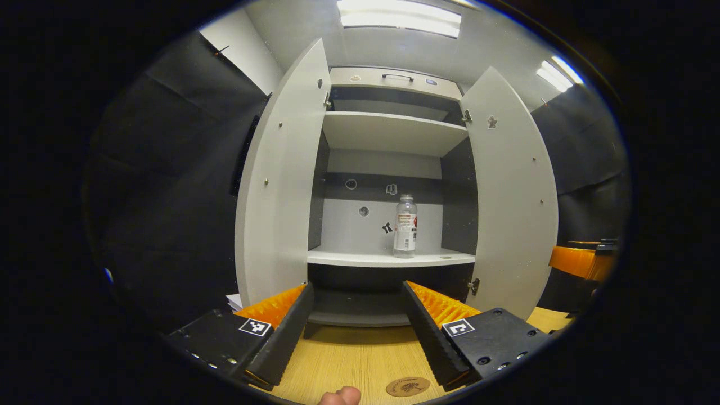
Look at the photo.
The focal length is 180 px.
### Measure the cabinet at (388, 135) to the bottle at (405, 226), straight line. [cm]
34.4 centimetres

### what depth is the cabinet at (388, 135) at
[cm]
56.6 centimetres

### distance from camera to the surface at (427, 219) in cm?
68.9 centimetres

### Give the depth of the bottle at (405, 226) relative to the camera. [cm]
45.5 centimetres

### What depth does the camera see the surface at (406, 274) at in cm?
67.5 centimetres

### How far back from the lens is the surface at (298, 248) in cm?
32.6 centimetres

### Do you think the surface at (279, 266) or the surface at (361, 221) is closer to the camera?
the surface at (279, 266)

